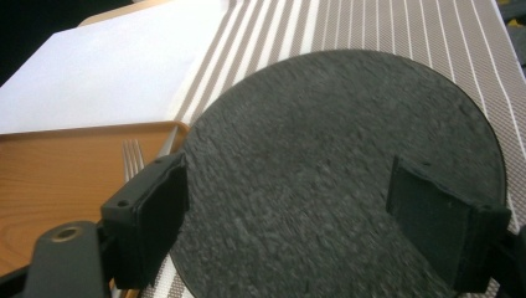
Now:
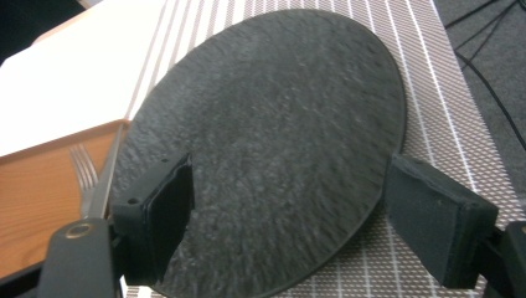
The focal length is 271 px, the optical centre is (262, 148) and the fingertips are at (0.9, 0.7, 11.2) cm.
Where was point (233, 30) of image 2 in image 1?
[309, 58]
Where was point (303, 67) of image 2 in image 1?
[382, 111]
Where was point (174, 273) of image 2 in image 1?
out of view
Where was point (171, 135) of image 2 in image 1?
[231, 150]
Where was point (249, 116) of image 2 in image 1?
[319, 148]
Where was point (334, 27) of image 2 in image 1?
[420, 78]
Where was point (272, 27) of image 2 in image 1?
[351, 64]
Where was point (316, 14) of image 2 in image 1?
[403, 61]
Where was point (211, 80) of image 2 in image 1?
[279, 102]
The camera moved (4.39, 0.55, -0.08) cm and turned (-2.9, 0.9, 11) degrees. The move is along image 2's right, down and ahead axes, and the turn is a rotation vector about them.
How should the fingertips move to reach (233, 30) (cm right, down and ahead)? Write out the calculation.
In image 1: (309, 58)
Lens distortion: small
Without the rotation = (309, 58) rotated by (2.9, -0.9, -11) degrees = (286, 36)
Parallax in x = 286 − 233 = 53 px
Pixels from centre = 286 − 262 = 24 px
Depth = (focal length × move right − pixels from centre × move ahead) / parallax = (271 × 4.39 − 24 × (-0.08)) / 53 = (1189.69 − (-1.92)) / 53 = 1191.61 / 53 = 22.5 cm
Right of the camera = (x − centre x) × depth / focal length = (233 − 262) × 22.5 / 271 = -2.4 cm
Down from the camera = (y − centre y) × depth / focal length = (30 − 148) × 22.5 / 271 = -9.8 cm
Offset = (right, down, depth) − fingertips = (-2.4, -9.8, 22.5) − (0.9, 0.7, 11.2) = (-3.3, -10.5, 11.3) cm
Between the fingers? no
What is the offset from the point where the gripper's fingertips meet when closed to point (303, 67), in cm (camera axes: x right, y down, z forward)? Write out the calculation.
In image 1: (382, 111)
Lens distortion: small
Without the rotation = (382, 111) rotated by (2.9, -0.9, -11) degrees = (368, 75)
Parallax in x = 368 − 303 = 65 px
Pixels from centre = 368 − 262 = 106 px
Depth = (focal length × move right − pixels from centre × move ahead) / parallax = (271 × 4.39 − 106 × (-0.08)) / 65 = (1189.69 − (-8.48)) / 65 = 1198.17 / 65 = 18.4 cm
Right of the camera = (x − centre x) × depth / focal length = (303 − 262) × 18.4 / 271 = 2.8 cm
Down from the camera = (y − centre y) × depth / focal length = (67 − 148) × 18.4 / 271 = -5.5 cm
Offset = (right, down, depth) − fingertips = (2.8, -5.5, 18.4) − (0.9, 0.7, 11.2) = (1.9, -6.2, 7.2) cm
Between the fingers? no
